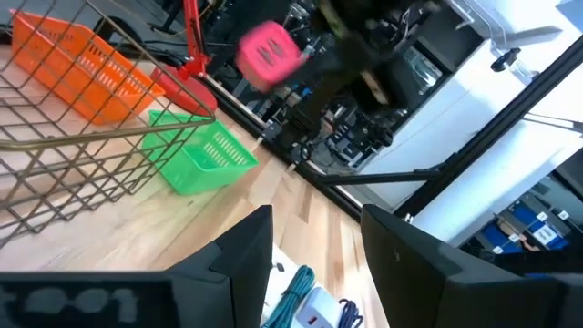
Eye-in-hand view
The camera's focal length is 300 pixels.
Question: Quick one: the pink cube at [268, 59] wider than 2 centimeters? Yes or no?
Answer: yes

Question: Is the pink cube at [268, 59] farther from the camera than the green basket at [211, 160]? Answer farther if so, closer if not.
Answer: closer

Question: in terms of distance from the camera, is the orange bin at [96, 80] farther or closer than the pink cube at [268, 59]?
Answer: farther

Question: Relative to where the green basket at [211, 160] is in the frame, is the orange bin at [96, 80] up or down?
Answer: up

